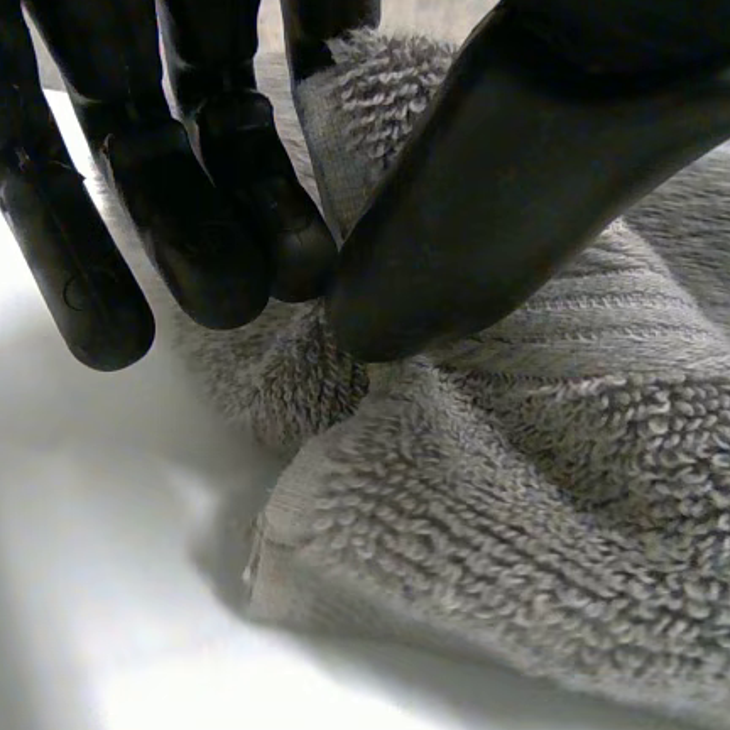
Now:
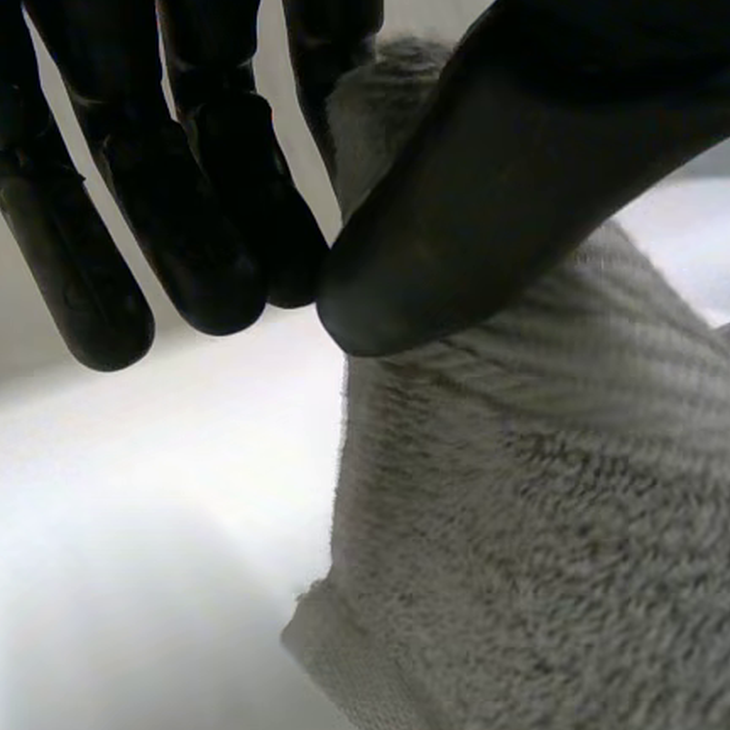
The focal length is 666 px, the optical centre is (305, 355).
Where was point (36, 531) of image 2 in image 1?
out of view
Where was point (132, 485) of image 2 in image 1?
out of view
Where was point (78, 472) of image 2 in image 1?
out of view
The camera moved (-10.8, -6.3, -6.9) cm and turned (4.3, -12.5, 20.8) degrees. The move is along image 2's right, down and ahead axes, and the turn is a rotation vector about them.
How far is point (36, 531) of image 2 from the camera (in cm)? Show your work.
In image 1: out of view, so can't triangulate
Estimated depth: about 40.2 cm
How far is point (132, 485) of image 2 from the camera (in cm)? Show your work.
In image 1: out of view, so can't triangulate
Estimated depth: about 43.1 cm
